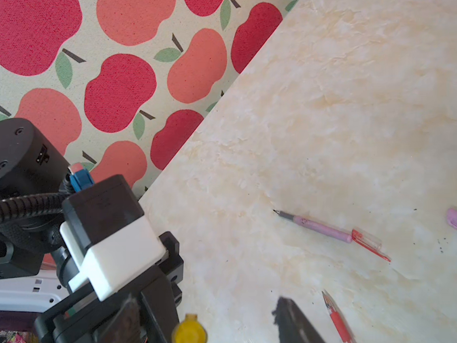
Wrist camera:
Q: Assuming the lens faces north, is the pink pen seen at column 299, row 220 west or east of the yellow cap seen at column 188, row 335?
A: East
Q: To line the yellow cap seen at column 188, row 335 up horizontally with the pink pen seen at column 299, row 220 in the image, which way should it slide, left or right?
A: Right
